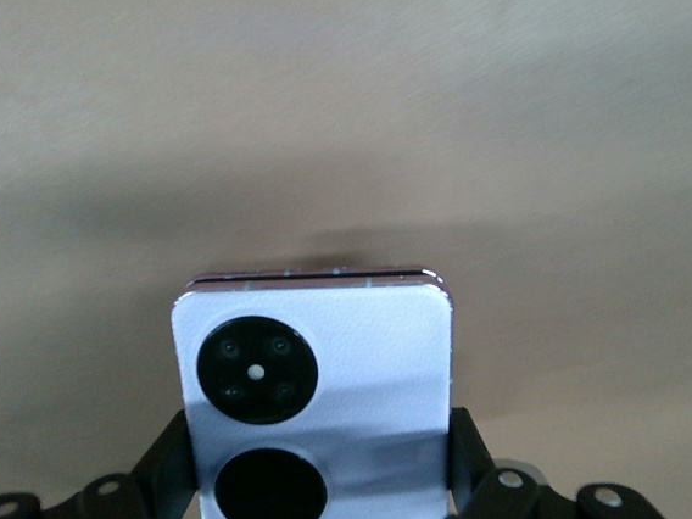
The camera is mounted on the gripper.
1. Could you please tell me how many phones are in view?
There is one phone in view.
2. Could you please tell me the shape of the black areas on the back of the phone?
They are round.
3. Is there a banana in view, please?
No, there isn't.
4. Need depth of the phone seen at column 314, row 346 from the camera. (in inches) Return JSON.
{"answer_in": 4.8}
